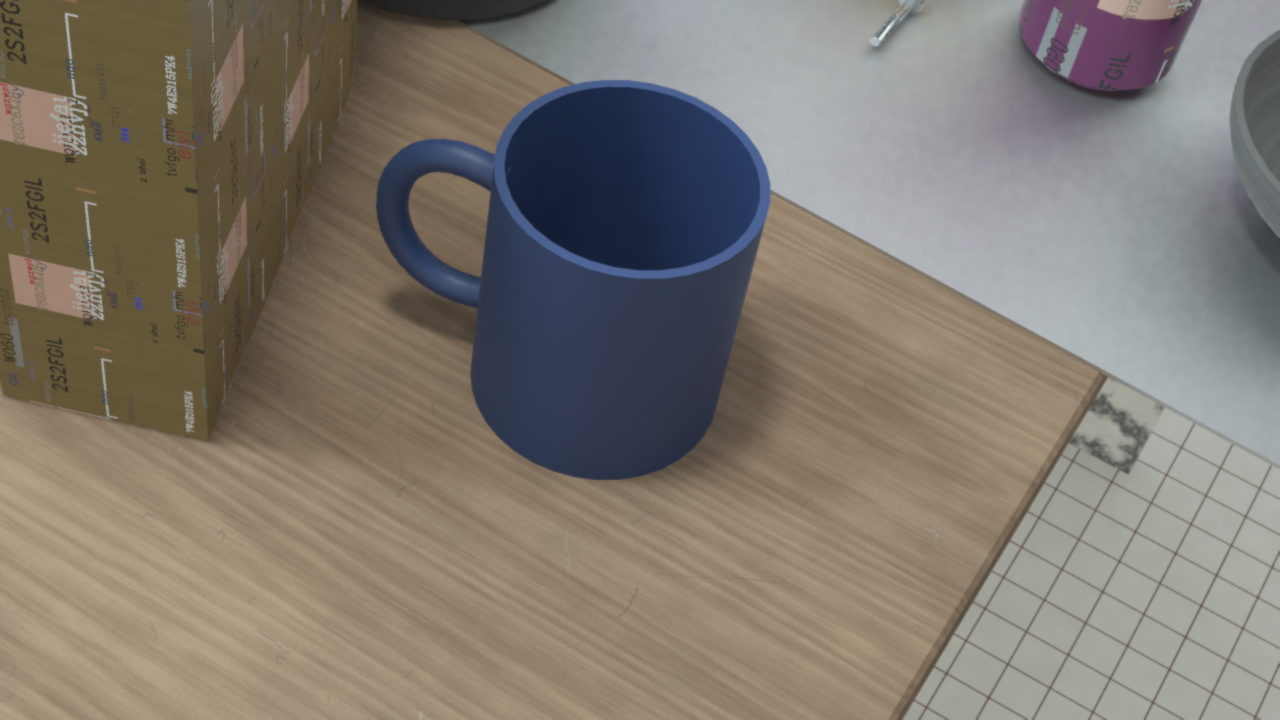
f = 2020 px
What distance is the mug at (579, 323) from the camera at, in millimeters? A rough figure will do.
Roughly 560 mm.
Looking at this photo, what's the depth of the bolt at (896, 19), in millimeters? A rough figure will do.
Roughly 761 mm.
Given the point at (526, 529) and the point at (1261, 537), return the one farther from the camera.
The point at (1261, 537).
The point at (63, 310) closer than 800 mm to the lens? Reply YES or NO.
YES.
